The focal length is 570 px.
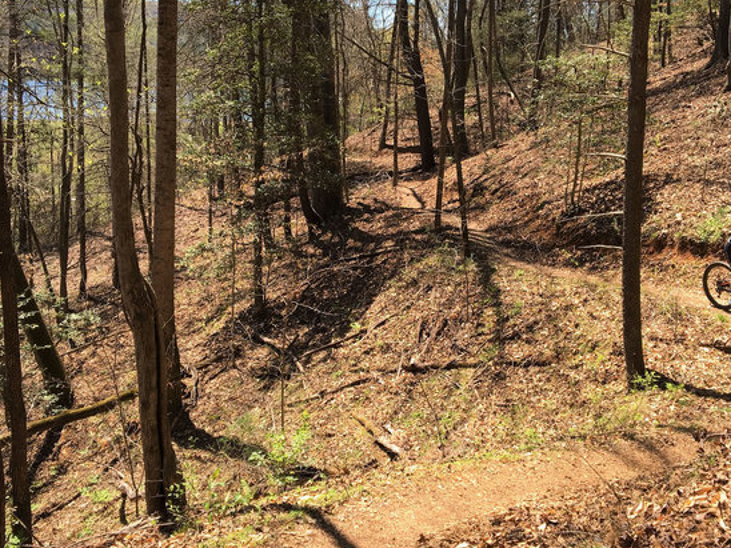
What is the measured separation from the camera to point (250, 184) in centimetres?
1537

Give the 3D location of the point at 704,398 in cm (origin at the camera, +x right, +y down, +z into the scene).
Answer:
(470, 171, 790)

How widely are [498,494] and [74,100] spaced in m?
16.8

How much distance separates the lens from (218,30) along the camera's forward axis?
591 inches

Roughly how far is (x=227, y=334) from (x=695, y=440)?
37.0 feet

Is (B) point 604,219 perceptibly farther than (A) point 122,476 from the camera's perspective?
Yes

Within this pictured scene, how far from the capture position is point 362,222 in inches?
705

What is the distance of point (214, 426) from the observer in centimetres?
1200

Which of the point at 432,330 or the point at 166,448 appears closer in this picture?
the point at 166,448

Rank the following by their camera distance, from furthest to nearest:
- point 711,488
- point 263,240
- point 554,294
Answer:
point 263,240 > point 554,294 > point 711,488

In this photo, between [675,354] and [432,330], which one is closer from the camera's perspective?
[675,354]

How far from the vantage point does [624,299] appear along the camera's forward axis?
327 inches

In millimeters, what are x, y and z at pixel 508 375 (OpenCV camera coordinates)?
(2629, 1847, 10496)

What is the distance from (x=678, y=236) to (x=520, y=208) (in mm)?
5353

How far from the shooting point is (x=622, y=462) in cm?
675

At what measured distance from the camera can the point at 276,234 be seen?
737 inches

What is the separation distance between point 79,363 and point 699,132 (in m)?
18.1

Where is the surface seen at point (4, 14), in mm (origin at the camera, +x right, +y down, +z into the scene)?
(-7466, -5395, 11857)

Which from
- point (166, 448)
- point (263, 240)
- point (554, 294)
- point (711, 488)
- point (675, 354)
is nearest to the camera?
point (711, 488)

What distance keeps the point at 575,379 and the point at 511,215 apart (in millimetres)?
8177

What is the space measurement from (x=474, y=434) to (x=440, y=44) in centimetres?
892

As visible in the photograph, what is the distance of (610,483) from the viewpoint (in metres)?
6.24

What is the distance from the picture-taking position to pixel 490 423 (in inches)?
373
